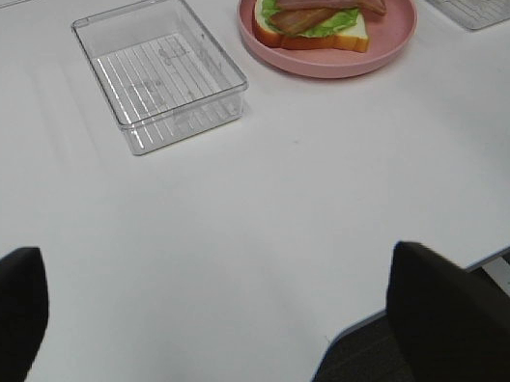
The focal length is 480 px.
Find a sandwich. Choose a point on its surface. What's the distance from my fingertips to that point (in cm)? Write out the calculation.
Where the fingertips would meet: at (216, 277), depth ≈ 12.1 cm
Sandwich: at (298, 14), depth ≈ 55.5 cm
Forward = object depth - fingertip depth = 55.5 - 12.1 = 43.4 cm
Right of the fingertips ≈ 9.5 cm
Down from the fingertips ≈ -19.2 cm
Total distance = √(forward² + right² + down²) = √(43.4² + 9.5² + (-19.2)²) = 48.4 cm
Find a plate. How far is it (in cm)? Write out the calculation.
Pixel: (390, 31)
Edge pixels: (239, 20), (416, 20)
Apparent size = 416 - 239 = 177 px
True size ≈ 20.5 cm
Distance from the camera = focal length · true size / apparent size = 480 · 20.5 / 177 = 55.6 cm
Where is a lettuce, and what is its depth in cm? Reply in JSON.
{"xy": [344, 19], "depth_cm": 55.5}
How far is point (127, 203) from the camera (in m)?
0.436
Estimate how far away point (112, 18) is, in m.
0.557
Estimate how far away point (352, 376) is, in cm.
100.8
